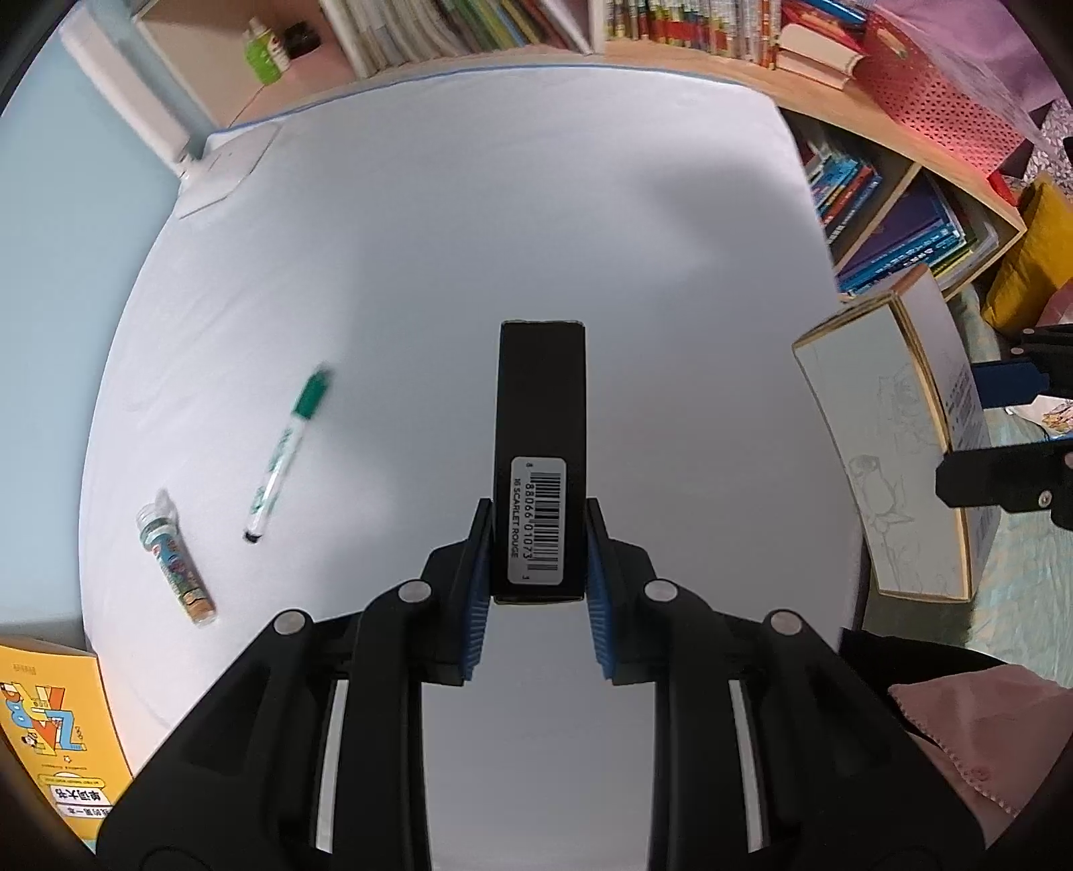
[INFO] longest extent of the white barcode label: 3 cm
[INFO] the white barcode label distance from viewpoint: 10 cm
